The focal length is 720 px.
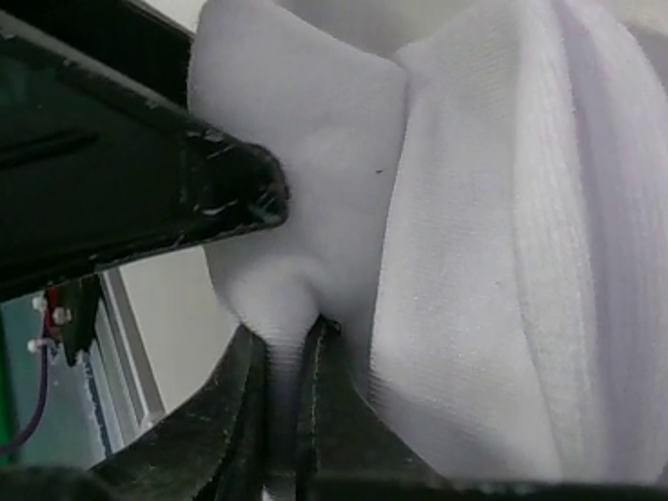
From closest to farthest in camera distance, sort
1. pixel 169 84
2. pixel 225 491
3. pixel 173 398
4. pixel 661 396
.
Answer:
pixel 225 491 → pixel 661 396 → pixel 169 84 → pixel 173 398

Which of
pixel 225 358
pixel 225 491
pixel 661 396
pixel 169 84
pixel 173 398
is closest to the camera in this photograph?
pixel 225 491

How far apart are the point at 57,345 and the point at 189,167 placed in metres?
0.419

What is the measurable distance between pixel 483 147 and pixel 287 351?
0.158ft

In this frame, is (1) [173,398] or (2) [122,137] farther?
(1) [173,398]

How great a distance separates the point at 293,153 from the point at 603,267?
0.217 feet

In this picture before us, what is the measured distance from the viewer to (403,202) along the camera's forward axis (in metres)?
0.128

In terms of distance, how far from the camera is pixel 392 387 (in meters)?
0.124

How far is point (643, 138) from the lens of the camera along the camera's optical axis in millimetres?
90

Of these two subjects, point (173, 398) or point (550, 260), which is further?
point (173, 398)

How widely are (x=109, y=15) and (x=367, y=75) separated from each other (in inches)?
2.88

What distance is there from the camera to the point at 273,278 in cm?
14.0

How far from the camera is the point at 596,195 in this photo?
0.301 feet

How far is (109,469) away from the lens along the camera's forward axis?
0.244ft

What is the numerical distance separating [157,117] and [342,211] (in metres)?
0.040

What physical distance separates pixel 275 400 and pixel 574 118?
5.5cm

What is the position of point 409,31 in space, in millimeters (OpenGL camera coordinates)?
(15, 45, -148)

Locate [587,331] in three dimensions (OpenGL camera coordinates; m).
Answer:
(0.032, -0.010, -0.090)

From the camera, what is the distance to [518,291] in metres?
0.097

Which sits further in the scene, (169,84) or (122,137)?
(169,84)

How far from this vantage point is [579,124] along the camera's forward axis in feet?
0.307

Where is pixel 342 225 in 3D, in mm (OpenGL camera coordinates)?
(1, 5, -139)

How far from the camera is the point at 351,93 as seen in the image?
0.445ft
